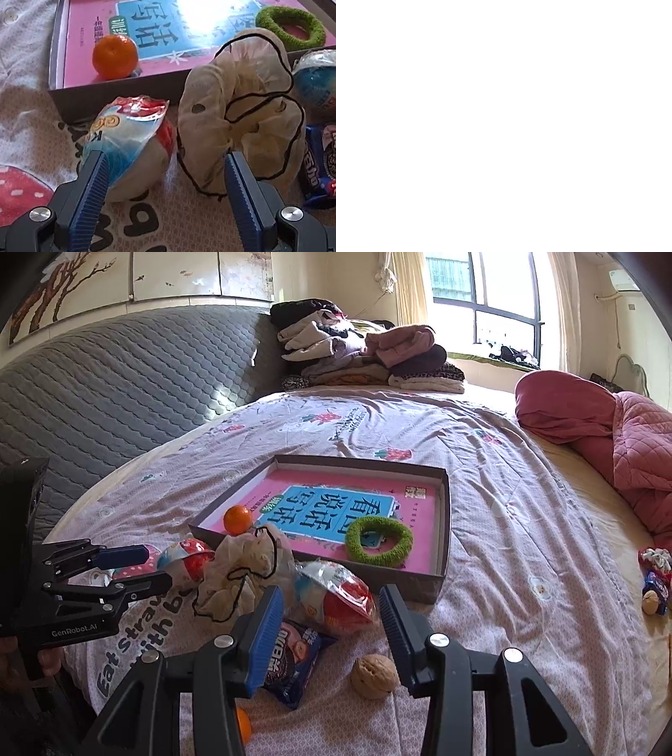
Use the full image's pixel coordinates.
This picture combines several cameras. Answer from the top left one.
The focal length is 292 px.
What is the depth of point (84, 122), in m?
0.22
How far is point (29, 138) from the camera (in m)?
0.21
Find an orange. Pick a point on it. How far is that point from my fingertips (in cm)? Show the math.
Where the fingertips would meet: at (168, 158), depth: about 13.1 cm
Orange: at (115, 56), depth: about 23.2 cm
Forward = object depth - fingertip depth = 23.2 - 13.1 = 10.1 cm
Right of the fingertips: about -4.3 cm
Down from the fingertips: about -5.5 cm
Total distance = sqrt(forward^2 + right^2 + down^2) = sqrt(10.1^2 + (-4.3)^2 + (-5.5)^2) = 12.3 cm
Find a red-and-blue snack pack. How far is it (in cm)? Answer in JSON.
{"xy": [129, 146], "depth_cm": 14.7}
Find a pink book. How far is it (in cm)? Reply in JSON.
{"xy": [89, 23], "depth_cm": 31.4}
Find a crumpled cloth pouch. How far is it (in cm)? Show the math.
Position in the image: (240, 108)
Edge pixels: (177, 118), (302, 108)
Size in the image = sqrt((302 - 177)^2 + (118 - 108)^2) = 125 px
Actual size: about 7.7 cm
Distance = focal length * actual size / size in the image = 292 * 7.7 / 125 = 18.0 cm
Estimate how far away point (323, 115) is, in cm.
20.0
